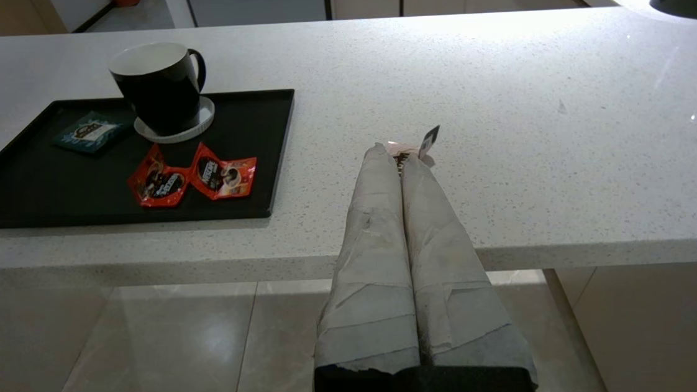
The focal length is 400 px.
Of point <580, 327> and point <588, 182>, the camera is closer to point <588, 182>.
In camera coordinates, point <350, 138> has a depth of 19.8in.
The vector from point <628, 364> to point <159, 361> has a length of 50.9in.
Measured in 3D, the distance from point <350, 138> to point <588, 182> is 10.8in.
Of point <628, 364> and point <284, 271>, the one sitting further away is point <628, 364>.
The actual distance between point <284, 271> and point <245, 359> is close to 38.3in.
